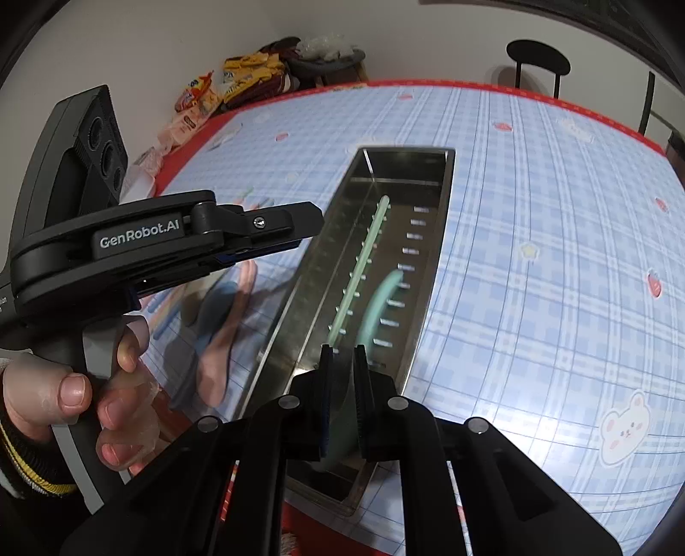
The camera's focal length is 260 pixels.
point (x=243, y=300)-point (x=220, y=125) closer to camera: point (x=243, y=300)
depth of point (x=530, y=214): 0.190 m
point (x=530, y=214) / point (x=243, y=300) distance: 0.283 m
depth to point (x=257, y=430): 0.064 m
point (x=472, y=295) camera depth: 0.178 m
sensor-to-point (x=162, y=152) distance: 0.649 m
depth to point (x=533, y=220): 0.186 m
